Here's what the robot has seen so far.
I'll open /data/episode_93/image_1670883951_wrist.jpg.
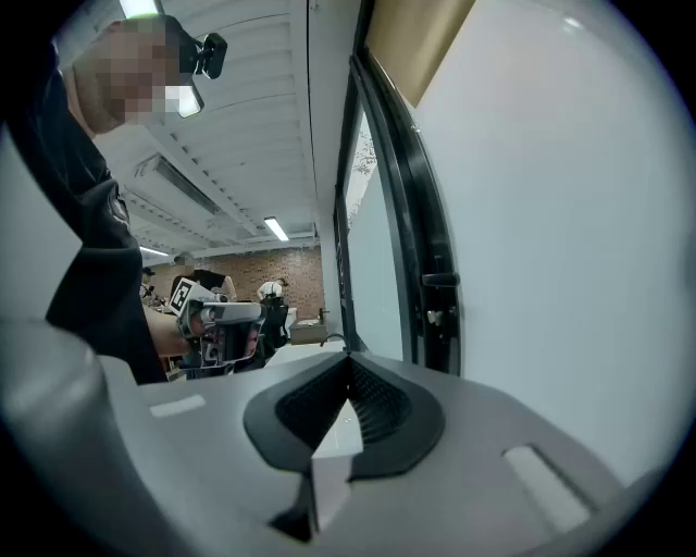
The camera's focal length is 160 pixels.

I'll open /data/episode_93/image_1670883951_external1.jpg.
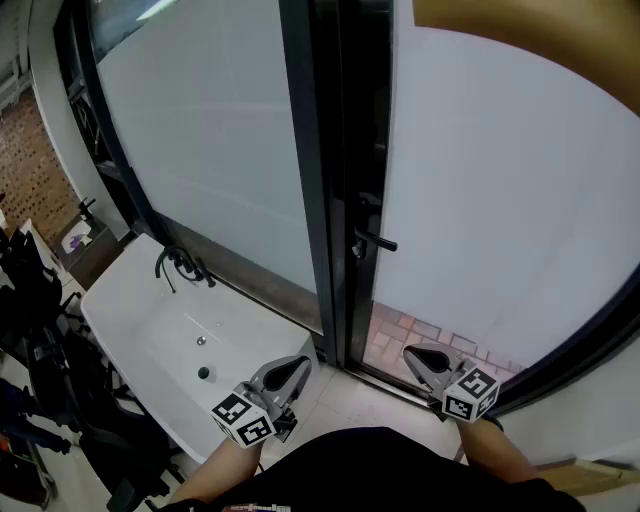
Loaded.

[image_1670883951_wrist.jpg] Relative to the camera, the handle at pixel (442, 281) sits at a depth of 1.1 feet.
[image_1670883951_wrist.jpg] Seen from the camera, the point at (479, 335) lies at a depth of 0.9 feet.
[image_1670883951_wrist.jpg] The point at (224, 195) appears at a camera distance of 7.1 feet.
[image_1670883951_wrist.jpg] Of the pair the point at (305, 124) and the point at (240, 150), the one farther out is the point at (240, 150).
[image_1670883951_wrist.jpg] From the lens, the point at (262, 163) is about 5.8 feet away.
